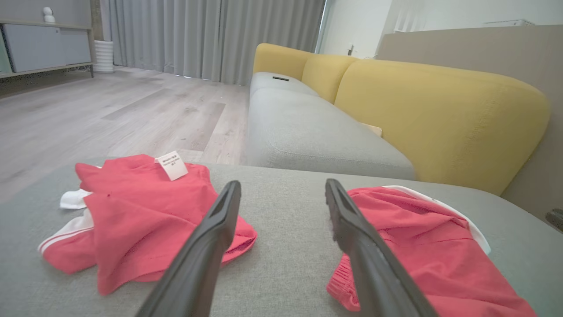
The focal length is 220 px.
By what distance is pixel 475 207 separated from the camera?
1.491ft

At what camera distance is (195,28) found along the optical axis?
10.174ft

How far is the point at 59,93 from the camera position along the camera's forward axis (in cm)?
164.0

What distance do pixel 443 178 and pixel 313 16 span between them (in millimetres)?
3449

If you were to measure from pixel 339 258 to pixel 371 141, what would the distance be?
665 mm

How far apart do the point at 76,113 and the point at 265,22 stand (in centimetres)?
280.4

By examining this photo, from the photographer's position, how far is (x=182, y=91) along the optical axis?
96.58 inches

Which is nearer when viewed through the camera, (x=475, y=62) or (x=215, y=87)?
(x=475, y=62)

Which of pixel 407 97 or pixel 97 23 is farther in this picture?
pixel 97 23

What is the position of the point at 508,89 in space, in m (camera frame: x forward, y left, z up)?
(0.594, -0.662, 0.231)

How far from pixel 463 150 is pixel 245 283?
779mm

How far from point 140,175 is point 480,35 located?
140.2 centimetres

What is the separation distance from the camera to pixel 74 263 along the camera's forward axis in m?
0.186

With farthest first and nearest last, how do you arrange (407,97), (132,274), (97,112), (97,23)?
(97,23) → (97,112) → (407,97) → (132,274)

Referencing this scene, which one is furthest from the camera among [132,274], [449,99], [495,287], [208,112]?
[208,112]

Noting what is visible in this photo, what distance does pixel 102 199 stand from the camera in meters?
0.181

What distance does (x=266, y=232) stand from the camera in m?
0.274

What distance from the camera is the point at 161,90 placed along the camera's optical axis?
2301 mm

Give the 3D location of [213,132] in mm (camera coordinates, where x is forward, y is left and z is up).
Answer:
(1546, 488, 257)

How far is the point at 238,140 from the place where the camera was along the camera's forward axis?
1482mm

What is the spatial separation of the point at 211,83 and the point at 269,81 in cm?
185.7

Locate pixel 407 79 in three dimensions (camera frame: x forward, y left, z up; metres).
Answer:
(0.931, -0.555, 0.388)

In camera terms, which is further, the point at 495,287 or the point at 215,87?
the point at 215,87
